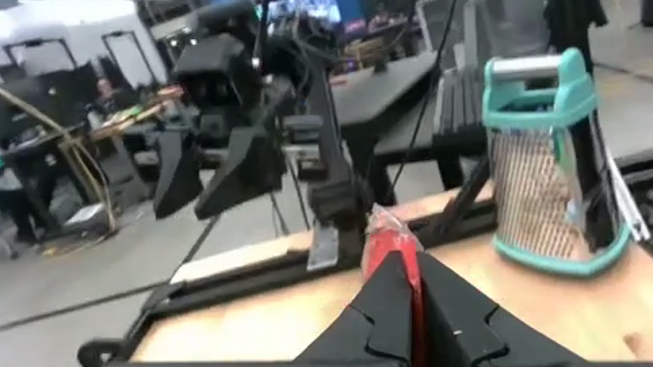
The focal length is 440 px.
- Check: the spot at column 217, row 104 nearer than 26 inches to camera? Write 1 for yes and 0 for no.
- 1
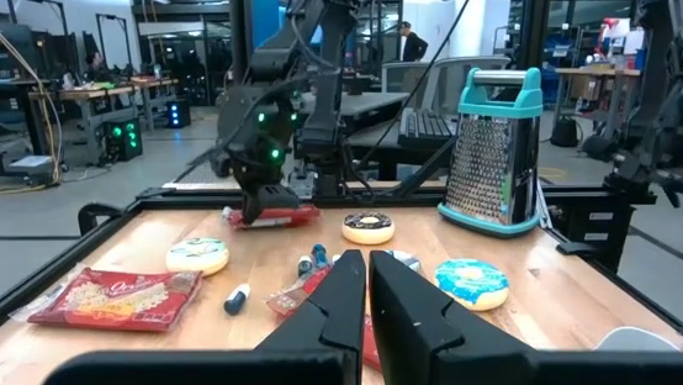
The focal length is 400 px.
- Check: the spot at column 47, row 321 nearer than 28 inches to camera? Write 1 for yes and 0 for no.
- 1
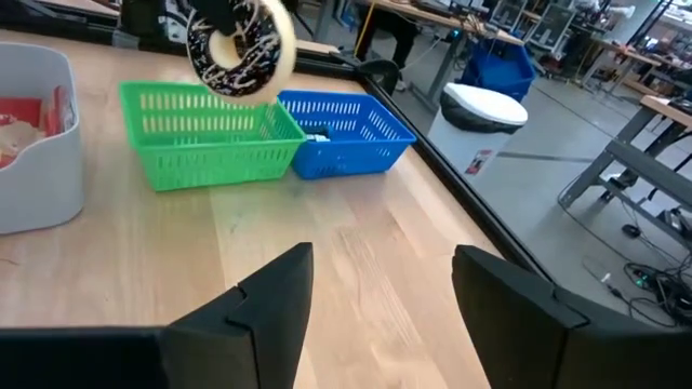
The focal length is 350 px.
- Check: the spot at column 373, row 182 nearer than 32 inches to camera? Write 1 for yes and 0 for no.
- 1
